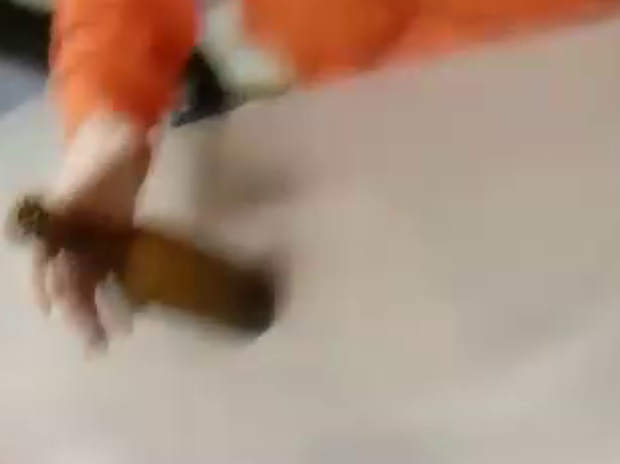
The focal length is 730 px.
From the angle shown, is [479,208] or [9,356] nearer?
[479,208]

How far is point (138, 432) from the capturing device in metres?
0.545

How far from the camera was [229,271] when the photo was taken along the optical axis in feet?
1.553

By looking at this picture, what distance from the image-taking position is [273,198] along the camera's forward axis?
1.760 ft

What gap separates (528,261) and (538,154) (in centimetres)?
6.7

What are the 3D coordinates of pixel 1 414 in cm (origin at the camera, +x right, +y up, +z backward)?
(-31.7, -17.4, -67.6)

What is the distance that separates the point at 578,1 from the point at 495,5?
0.054 metres

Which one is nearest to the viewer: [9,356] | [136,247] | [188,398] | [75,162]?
[136,247]

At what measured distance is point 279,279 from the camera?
50.7 centimetres

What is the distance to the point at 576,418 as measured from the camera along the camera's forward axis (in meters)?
0.353

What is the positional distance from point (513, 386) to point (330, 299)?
14.2 centimetres

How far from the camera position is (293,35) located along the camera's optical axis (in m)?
0.531

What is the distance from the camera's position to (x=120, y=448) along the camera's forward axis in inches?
21.73

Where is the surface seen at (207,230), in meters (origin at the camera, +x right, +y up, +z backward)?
(-0.081, 0.002, -0.570)

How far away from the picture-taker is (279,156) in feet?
1.799

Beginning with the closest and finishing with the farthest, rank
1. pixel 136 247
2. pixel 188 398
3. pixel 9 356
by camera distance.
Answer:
pixel 136 247 → pixel 188 398 → pixel 9 356

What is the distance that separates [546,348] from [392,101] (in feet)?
0.686

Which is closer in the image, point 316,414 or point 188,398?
point 316,414

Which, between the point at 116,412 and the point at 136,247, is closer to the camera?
the point at 136,247

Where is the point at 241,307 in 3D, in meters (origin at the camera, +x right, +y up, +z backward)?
(-0.046, -0.050, -0.482)

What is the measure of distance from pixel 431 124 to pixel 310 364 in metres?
0.177

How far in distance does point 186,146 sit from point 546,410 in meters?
0.387

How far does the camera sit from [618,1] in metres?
0.433
